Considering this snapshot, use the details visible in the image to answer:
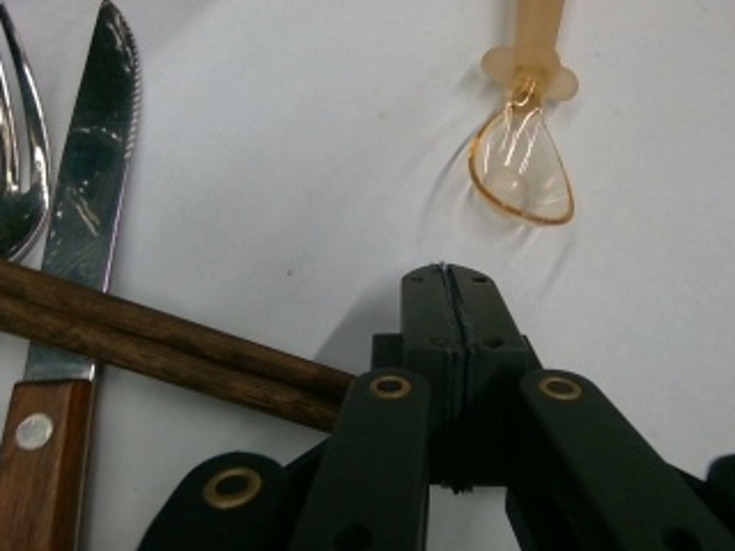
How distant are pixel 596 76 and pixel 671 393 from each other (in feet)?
0.310

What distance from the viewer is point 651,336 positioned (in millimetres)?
116

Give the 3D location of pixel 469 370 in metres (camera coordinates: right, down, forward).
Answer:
(0.015, 0.014, 0.074)

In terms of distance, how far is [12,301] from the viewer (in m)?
0.100

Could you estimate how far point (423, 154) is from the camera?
0.132 meters

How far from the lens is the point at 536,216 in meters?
0.123

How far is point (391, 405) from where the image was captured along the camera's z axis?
0.217 feet

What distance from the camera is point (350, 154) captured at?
5.12 inches

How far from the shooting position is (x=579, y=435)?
5.9 cm

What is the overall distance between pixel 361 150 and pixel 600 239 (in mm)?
66

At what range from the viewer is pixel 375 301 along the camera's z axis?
0.380ft

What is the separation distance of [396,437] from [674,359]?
89mm

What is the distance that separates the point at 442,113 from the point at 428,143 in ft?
0.037

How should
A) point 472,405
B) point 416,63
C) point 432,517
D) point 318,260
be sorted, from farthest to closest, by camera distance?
point 416,63 > point 318,260 > point 432,517 > point 472,405

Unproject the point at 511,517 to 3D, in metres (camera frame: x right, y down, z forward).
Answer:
(0.022, 0.037, 0.075)

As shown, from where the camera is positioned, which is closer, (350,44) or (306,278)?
(306,278)

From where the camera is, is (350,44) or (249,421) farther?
(350,44)
